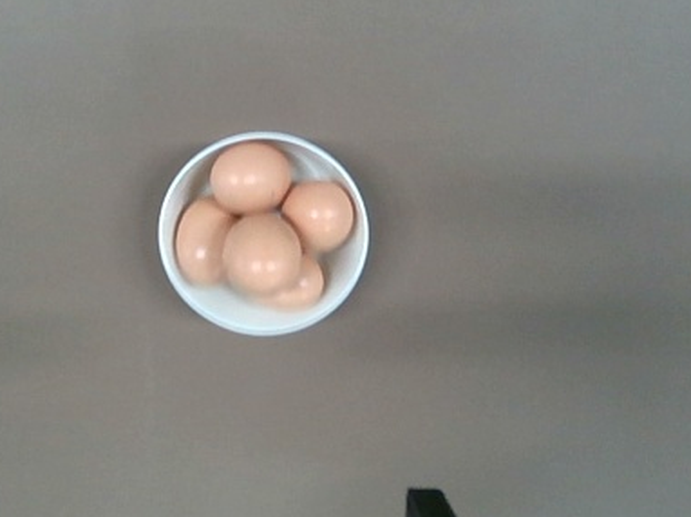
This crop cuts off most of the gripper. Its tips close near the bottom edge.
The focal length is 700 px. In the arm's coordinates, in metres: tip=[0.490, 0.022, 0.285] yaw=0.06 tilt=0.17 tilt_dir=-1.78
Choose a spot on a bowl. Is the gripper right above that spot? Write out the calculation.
Bowl: pixel (230, 310)
Going straight down, the gripper lands at: (245, 245)
Error right in the image ≈ -0.011 m
Error up in the image ≈ -0.048 m
Image right, in the arm's axes = (cos(yaw), sin(yaw)) = (cos(0.06), sin(0.06)) = (0.998, 0.060)
Image up, in the arm's axes = (-sin(yaw), cos(yaw)) = (-0.060, 0.998)
Move = error right × image right + error up × image up = -0.011 × (0.998, 0.060) + (-0.048) × (-0.060, 0.998) = (-0.008, -0.049) m
New position = tip + move = (0.490, 0.022) + (-0.008, -0.049) = (0.482, -0.027) m
Length of the move = √((-0.008)² + (-0.049)²) = 0.050 m
Lined up (within 0.02 m)? 0.050 ≥ 0.02, so no
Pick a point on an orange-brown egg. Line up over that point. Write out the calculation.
Orange-brown egg: pixel (205, 223)
Going straight down, the gripper lands at: (245, 245)
Error right in the image ≈ -0.024 m
Error up in the image ≈ 0.006 m
Image right, in the arm's axes = (cos(yaw), sin(yaw)) = (cos(0.06), sin(0.06)) = (0.998, 0.060)
Image up, in the arm's axes = (-sin(yaw), cos(yaw)) = (-0.060, 0.998)
Move = error right × image right + error up × image up = -0.024 × (0.998, 0.060) + 0.006 × (-0.060, 0.998) = (-0.024, 0.005) m
New position = tip + move = (0.490, 0.022) + (-0.024, 0.005) = (0.466, 0.027) m
Length of the move = √((-0.024)² + 0.005²) = 0.025 m
Lined up before moving (within 0.02 m)? 0.025 ≥ 0.02, so no
